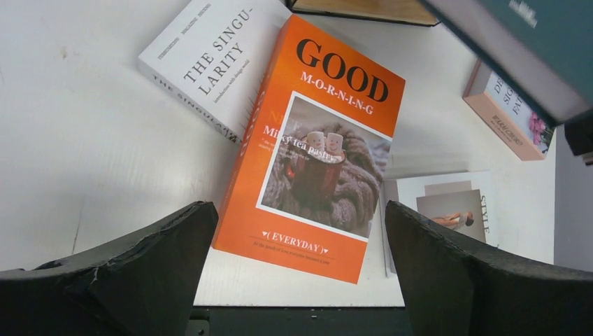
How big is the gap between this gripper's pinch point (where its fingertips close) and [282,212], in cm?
17.5

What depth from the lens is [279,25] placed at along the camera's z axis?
37.8cm

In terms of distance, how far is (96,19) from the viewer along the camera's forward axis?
332 mm

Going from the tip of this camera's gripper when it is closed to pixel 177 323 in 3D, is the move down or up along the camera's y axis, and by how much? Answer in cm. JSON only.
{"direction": "down", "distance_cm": 3.7}

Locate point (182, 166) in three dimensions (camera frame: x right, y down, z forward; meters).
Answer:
(-0.141, -0.006, 0.359)

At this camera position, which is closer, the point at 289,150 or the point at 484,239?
the point at 289,150

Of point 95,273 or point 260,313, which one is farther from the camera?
point 260,313

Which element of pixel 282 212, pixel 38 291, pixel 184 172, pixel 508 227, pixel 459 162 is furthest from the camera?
pixel 508 227

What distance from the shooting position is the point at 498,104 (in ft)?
1.817

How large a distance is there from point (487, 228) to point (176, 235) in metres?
0.559

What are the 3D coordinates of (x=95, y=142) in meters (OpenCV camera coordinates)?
(-0.222, -0.032, 0.324)

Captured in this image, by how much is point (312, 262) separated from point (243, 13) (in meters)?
0.300

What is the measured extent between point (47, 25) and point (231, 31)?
0.619ft

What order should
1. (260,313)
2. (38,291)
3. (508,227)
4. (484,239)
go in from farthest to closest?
(508,227) → (484,239) → (260,313) → (38,291)

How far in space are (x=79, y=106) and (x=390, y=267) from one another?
0.466m

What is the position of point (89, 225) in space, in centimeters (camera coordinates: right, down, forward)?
(-22.3, 5.6, 31.7)

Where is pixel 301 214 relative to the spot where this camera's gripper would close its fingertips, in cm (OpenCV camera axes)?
(0.2, 2.8, 18.1)

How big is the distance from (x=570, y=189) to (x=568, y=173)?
0.036 metres

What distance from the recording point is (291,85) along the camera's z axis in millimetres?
336

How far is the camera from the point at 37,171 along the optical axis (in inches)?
11.89

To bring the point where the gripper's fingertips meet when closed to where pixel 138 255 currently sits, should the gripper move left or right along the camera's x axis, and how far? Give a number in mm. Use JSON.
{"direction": "left", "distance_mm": 43}

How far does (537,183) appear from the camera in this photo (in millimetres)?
663

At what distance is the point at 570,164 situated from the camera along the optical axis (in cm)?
69.0

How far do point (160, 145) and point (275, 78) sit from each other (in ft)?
0.509

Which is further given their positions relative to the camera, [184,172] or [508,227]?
[508,227]

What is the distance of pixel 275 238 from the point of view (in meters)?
0.318

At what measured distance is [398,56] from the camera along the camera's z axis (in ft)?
1.694
